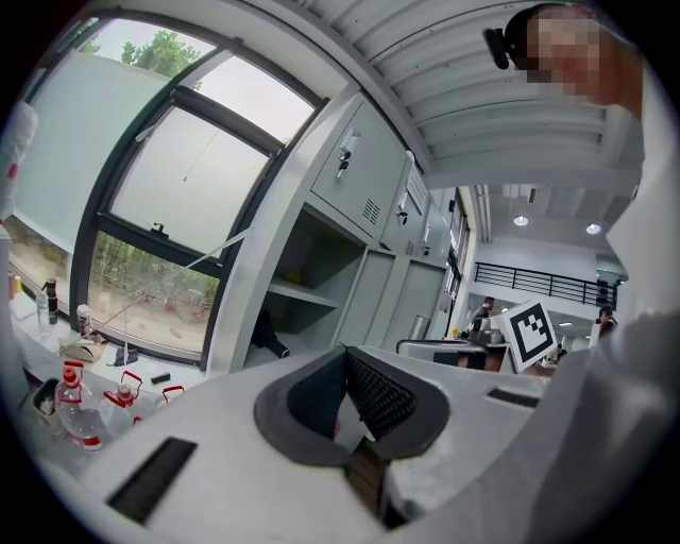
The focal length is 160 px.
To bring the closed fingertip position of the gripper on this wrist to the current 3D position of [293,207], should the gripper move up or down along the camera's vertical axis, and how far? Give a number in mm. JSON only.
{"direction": "up", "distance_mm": 189}

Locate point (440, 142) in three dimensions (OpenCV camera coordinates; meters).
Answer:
(1.036, -1.329, 1.272)

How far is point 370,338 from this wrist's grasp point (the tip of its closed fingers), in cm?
35.1

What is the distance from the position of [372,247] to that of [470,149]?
1.807m

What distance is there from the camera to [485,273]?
4.515m

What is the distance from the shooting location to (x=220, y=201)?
0.748 m

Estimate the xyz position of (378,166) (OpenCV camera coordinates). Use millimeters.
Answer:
(124, -347, 481)

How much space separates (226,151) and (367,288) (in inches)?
42.97

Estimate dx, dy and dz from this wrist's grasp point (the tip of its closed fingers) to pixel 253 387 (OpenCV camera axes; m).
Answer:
(-0.047, -0.001, -0.054)

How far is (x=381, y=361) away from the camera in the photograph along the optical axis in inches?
3.19

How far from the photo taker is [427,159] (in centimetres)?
139.6

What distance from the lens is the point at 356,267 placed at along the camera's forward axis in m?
0.534

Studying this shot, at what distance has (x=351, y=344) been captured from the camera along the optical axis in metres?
0.450

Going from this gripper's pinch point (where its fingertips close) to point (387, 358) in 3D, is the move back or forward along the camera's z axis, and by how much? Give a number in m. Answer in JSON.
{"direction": "back", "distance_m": 0.025}

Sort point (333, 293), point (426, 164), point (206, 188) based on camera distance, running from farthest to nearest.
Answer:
point (426, 164) → point (206, 188) → point (333, 293)

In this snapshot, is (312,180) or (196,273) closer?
(312,180)

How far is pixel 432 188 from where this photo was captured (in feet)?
5.335

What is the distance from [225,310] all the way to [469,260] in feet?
20.642

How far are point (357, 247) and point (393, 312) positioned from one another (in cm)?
26.0

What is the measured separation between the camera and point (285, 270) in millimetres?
696

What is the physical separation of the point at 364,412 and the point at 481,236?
7.069 m

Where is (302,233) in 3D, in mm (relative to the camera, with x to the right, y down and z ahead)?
(-198, -178, 777)

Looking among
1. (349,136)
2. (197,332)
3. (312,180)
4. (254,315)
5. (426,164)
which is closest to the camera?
(254,315)

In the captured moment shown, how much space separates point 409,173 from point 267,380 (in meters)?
0.751

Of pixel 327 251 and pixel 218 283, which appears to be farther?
pixel 218 283

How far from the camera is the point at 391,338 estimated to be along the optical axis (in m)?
0.409
